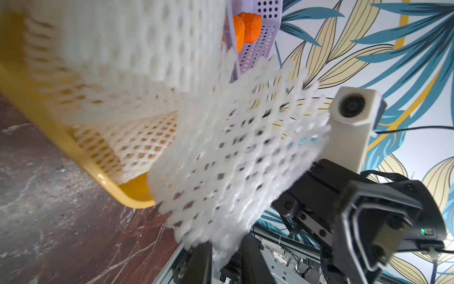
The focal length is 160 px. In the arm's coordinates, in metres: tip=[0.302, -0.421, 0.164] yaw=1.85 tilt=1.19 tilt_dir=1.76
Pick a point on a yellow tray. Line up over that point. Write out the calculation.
Yellow tray: pixel (133, 194)
Where the gripper would land: (121, 187)
Gap right in the picture: about 0.004 m
Gap up in the picture: about -0.008 m
Picture right, in the arm's axes = (cos(yaw), sin(yaw)) = (cos(1.85), sin(1.85)) = (-0.276, 0.961)
Picture up, in the arm's axes = (-sin(yaw), cos(yaw)) = (-0.961, -0.276)
Move = gap right * picture right + gap up * picture up = 0.004 * (-0.276, 0.961) + (-0.008) * (-0.961, -0.276) = (0.007, 0.006) m
Goal = tip + move = (0.302, -0.421) + (0.007, 0.006) = (0.309, -0.415) m
Length of the move = sqrt(0.007^2 + 0.006^2) = 0.009 m
Lined up to begin with (within 0.02 m)? 0.009 < 0.02, so yes
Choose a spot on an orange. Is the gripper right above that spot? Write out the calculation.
Orange: pixel (253, 19)
Where the gripper would land: (121, 187)
Gap right in the picture: about 0.346 m
Gap up in the picture: about 0.122 m
Picture right, in the arm's axes = (cos(yaw), sin(yaw)) = (cos(1.85), sin(1.85)) = (-0.276, 0.961)
Picture up, in the arm's axes = (-sin(yaw), cos(yaw)) = (-0.961, -0.276)
Move = gap right * picture right + gap up * picture up = 0.346 * (-0.276, 0.961) + 0.122 * (-0.961, -0.276) = (-0.213, 0.299) m
Goal = tip + move = (0.302, -0.421) + (-0.213, 0.299) = (0.089, -0.122) m
Length of the move = sqrt((-0.213)^2 + 0.299^2) = 0.367 m
Lined up (within 0.02 m)? 0.367 >= 0.02, so no
